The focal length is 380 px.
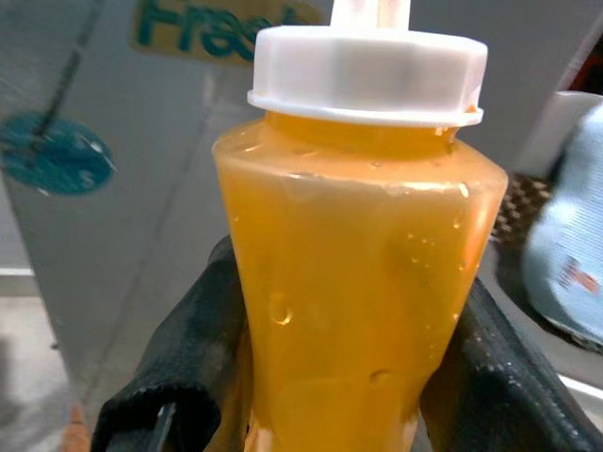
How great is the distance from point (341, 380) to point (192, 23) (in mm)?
241

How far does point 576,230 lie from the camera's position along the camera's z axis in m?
0.64

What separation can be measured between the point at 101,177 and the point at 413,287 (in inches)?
11.67

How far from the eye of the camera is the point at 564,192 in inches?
26.09

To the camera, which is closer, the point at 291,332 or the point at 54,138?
the point at 291,332

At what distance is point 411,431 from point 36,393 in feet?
3.35

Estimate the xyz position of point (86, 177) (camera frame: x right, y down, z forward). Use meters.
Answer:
(-0.165, -0.035, 0.292)

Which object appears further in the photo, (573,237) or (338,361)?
(573,237)

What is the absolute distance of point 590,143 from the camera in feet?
2.13

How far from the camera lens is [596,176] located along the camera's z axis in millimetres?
642

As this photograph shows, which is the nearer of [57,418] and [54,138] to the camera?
[54,138]

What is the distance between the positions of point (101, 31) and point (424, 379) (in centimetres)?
26.3

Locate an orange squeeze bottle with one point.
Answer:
(354, 273)

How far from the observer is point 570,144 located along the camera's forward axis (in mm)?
681

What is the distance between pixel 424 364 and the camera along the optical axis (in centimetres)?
6.3

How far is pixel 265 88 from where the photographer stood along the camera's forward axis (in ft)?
0.20

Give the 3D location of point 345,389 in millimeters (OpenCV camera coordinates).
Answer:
(8, 28, 64)

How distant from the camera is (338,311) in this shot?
0.06 meters
